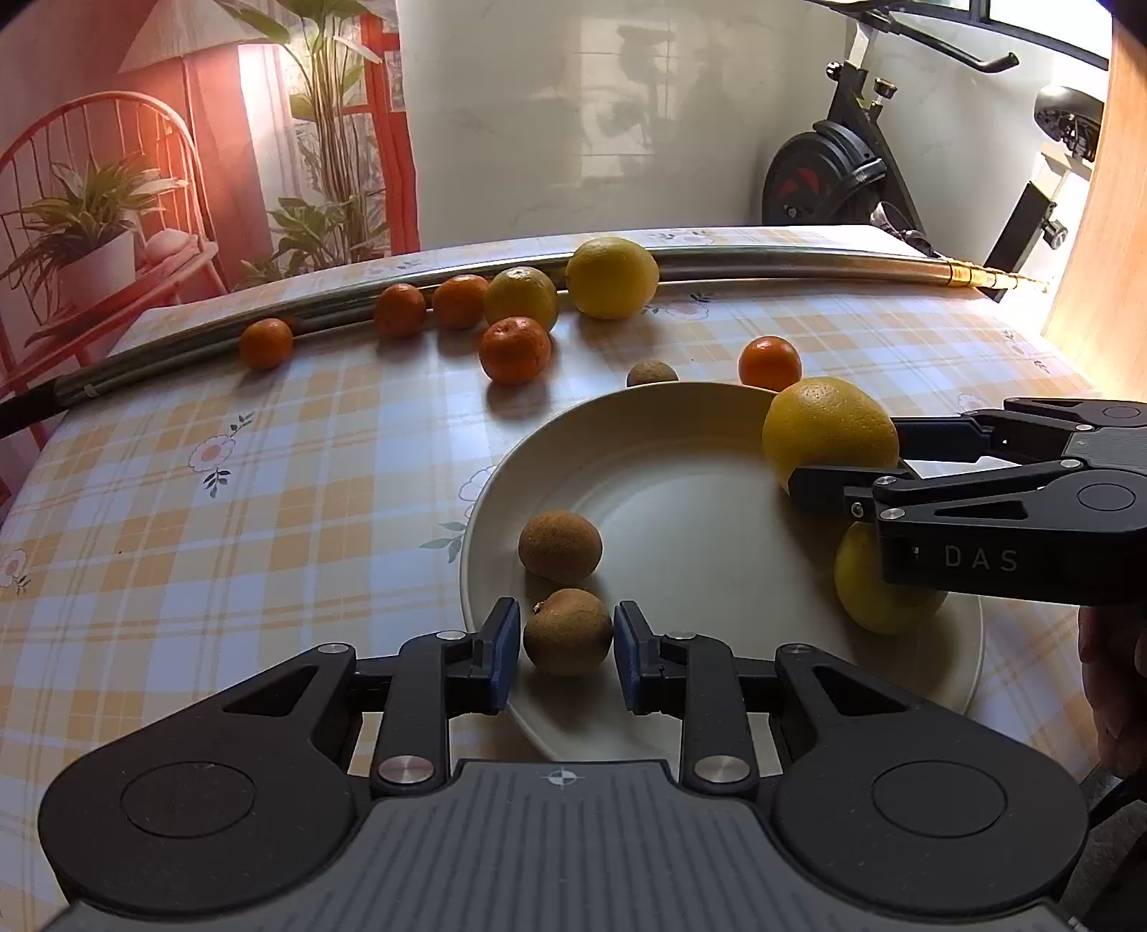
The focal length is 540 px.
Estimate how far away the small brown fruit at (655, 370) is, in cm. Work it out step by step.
Actual size ≈ 2.3 cm
Edge pixels: (628, 375), (673, 368)
Size in pixels = sqrt((673 - 628)^2 + (375 - 368)^2) = 46 px
Distance = focal length * actual size / size in pixels = 540 * 2.3 / 46 = 27.0 cm
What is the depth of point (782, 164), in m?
1.20
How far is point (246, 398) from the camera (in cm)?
29.6
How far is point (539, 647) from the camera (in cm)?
14.5
